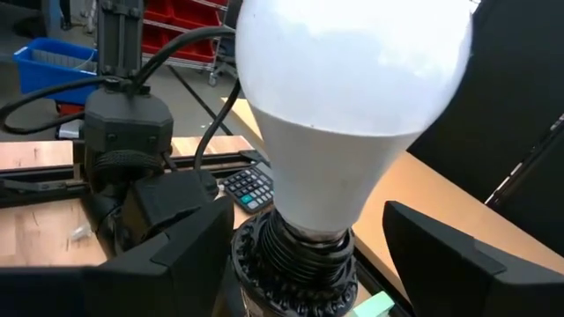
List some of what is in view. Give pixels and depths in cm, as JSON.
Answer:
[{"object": "white frosted lightbulb", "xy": [352, 114], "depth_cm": 6.2}]

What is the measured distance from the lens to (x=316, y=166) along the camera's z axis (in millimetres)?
72

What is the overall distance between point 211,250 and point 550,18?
137.3cm

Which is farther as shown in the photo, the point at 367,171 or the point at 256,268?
the point at 256,268

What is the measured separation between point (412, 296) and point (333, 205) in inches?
1.46

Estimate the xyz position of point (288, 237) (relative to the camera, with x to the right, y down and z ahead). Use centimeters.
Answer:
(0.2, 2.6, 9.6)

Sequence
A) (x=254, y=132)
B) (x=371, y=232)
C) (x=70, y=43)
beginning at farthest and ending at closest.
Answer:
(x=70, y=43) → (x=254, y=132) → (x=371, y=232)

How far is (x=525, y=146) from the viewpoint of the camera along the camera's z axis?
1.019m

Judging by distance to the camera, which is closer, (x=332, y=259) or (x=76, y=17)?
(x=332, y=259)

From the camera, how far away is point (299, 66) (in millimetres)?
62

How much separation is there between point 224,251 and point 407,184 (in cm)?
101.2

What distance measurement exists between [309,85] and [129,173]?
0.197 m

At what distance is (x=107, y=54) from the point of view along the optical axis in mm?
247

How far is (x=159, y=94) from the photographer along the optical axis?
107.95 inches

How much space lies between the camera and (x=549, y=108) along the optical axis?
0.968m

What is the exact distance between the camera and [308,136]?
6.6 centimetres

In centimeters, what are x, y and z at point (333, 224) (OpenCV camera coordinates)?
(1.6, 2.0, 8.8)

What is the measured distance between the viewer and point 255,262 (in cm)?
10.2
